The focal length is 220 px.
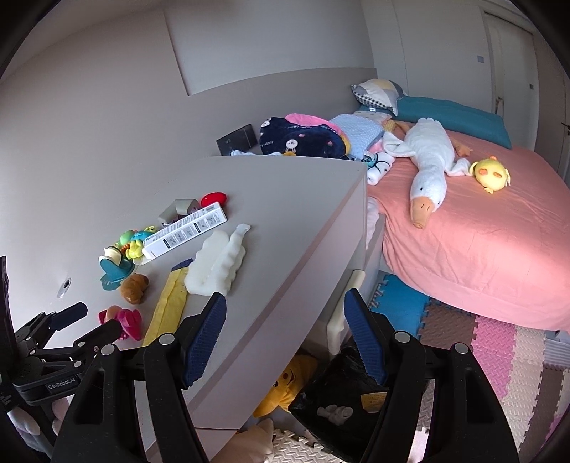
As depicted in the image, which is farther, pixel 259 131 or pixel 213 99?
pixel 259 131

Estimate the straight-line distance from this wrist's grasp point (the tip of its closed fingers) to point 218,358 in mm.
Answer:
107

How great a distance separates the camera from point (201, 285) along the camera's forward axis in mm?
214

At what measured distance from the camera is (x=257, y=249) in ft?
0.893

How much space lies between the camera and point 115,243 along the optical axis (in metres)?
0.328

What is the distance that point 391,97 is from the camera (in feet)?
4.487

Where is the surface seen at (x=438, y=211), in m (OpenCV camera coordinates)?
(0.544, -0.099, 0.632)

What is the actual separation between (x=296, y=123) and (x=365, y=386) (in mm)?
991

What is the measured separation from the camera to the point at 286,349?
11.30 inches

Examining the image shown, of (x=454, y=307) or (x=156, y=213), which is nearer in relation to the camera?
(x=156, y=213)

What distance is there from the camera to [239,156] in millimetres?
563

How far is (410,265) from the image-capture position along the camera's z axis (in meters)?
0.785

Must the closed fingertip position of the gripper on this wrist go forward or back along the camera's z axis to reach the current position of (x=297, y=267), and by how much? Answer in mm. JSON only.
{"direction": "forward", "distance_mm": 114}

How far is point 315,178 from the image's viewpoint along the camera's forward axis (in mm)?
376

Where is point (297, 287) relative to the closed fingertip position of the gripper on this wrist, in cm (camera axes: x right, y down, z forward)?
(1.4, 2.0, 12.4)

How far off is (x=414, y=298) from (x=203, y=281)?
1009mm

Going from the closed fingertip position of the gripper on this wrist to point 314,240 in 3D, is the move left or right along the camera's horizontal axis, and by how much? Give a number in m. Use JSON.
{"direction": "right", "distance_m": 0.035}

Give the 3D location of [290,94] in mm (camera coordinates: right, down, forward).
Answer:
(26, -685, 872)

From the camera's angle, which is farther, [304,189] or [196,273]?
[304,189]

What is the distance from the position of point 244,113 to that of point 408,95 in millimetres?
2487

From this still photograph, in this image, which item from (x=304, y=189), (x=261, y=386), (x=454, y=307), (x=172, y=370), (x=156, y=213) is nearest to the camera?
(x=172, y=370)

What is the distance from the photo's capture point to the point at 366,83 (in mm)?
1438

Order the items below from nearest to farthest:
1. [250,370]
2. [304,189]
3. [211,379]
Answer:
[211,379] < [250,370] < [304,189]

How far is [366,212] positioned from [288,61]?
2.877ft

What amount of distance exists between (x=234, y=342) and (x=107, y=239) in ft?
1.530

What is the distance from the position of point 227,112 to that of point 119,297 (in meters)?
0.656

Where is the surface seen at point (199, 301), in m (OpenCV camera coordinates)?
(-0.097, 0.070, 0.229)
